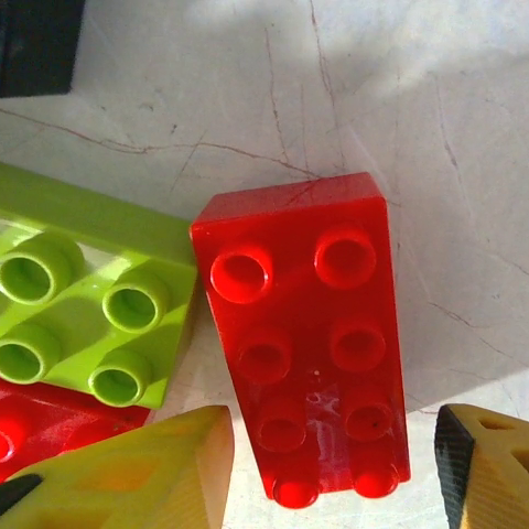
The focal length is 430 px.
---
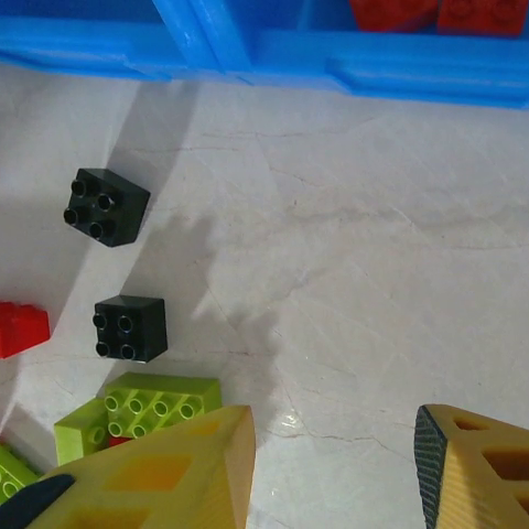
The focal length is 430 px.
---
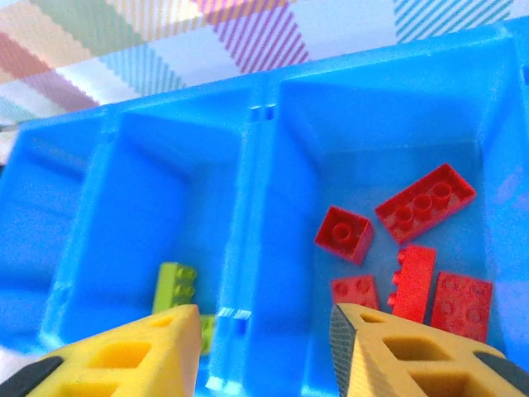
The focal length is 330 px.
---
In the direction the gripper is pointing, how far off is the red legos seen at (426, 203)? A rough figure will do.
approximately 6 in
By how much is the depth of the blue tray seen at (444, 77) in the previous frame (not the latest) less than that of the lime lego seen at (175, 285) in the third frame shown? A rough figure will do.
6 in
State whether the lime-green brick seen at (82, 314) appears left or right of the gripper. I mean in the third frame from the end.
left
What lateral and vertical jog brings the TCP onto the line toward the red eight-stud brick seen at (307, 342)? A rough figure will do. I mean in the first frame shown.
left 0 in / up 1 in
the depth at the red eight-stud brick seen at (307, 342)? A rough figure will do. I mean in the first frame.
approximately 3 in
